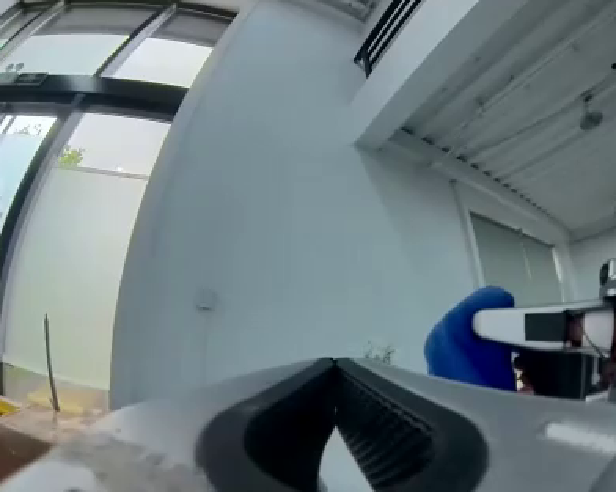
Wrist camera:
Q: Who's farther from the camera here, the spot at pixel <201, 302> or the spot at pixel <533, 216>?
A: spot at pixel <533, 216>
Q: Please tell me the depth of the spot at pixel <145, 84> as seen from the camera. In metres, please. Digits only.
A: 1.384
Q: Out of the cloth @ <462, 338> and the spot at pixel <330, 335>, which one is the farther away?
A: spot at pixel <330, 335>
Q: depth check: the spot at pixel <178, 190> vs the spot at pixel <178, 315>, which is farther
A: spot at pixel <178, 190>
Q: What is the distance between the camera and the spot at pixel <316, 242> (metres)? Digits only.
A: 1.217
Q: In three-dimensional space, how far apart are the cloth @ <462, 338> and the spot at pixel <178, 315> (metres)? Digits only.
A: 0.997
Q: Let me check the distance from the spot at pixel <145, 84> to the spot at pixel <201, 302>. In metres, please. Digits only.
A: 1.674
